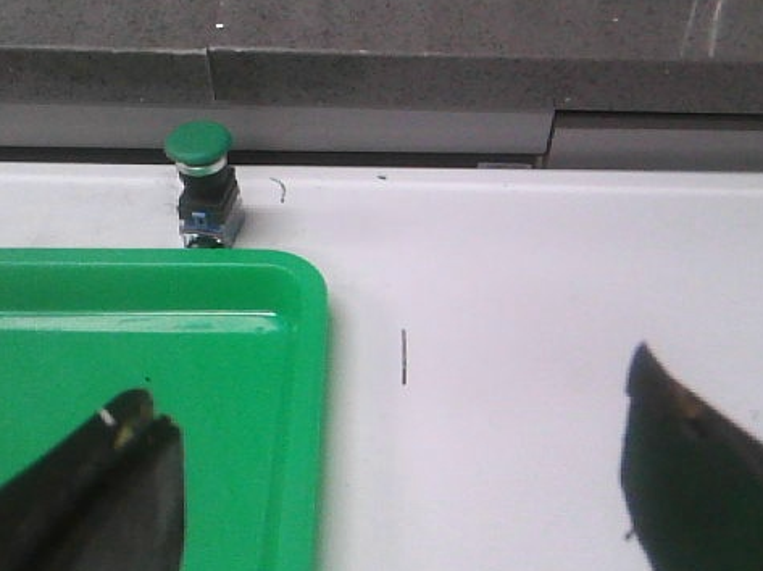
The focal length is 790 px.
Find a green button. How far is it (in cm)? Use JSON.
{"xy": [197, 144], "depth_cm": 45.9}
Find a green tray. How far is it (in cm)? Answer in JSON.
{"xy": [7, 345], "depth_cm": 43.9}
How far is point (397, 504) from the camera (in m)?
0.376
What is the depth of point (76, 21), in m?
0.522
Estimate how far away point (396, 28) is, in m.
0.523
